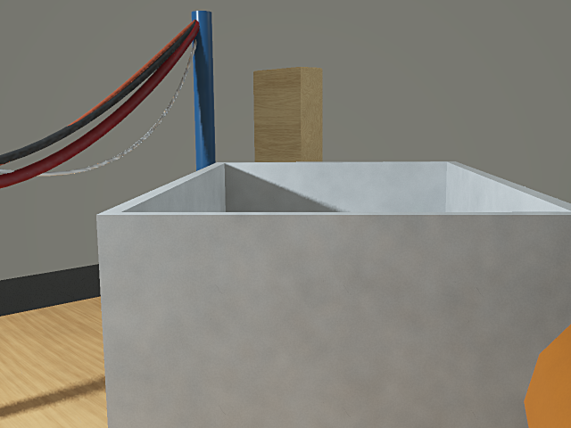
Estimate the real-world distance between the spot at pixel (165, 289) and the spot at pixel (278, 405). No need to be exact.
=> 9 centimetres
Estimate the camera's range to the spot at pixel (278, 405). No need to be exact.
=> 35 centimetres
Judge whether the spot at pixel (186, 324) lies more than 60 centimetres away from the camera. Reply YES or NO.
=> NO
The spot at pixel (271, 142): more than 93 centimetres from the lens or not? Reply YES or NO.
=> YES
